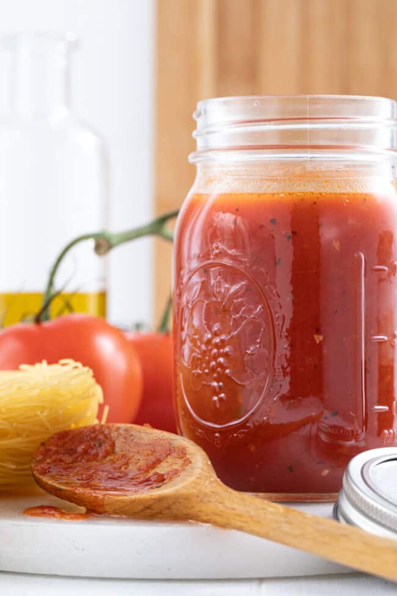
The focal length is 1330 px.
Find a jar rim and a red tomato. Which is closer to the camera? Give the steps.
Jar rim: pixel (298, 106), depth ≈ 41.6 cm
Red tomato: pixel (156, 379), depth ≈ 51.2 cm
Comparison: 41.6 < 51.2
Answer: jar rim
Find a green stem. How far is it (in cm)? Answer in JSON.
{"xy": [104, 247], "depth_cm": 49.4}
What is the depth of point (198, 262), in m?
0.42
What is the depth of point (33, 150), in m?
0.66
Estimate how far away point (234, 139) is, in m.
0.43
